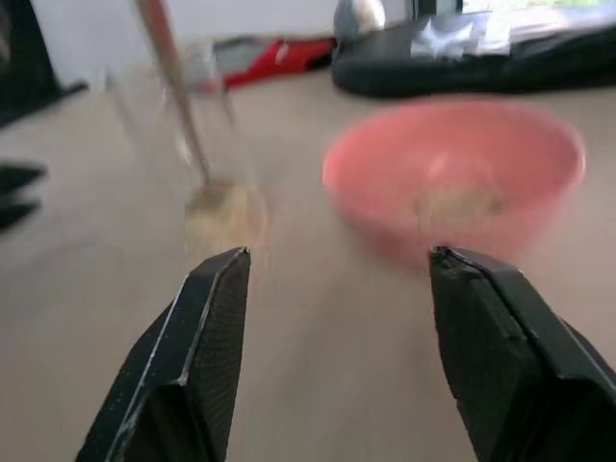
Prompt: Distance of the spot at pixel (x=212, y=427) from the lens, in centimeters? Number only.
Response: 6.4

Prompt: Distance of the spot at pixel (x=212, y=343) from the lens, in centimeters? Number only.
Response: 6.7

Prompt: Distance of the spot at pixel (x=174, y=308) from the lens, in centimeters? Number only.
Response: 6.9

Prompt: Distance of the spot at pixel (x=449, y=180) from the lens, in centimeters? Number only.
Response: 24.8

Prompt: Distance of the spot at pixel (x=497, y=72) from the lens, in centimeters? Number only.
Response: 33.2

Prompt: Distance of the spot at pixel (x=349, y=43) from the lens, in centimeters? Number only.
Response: 50.7

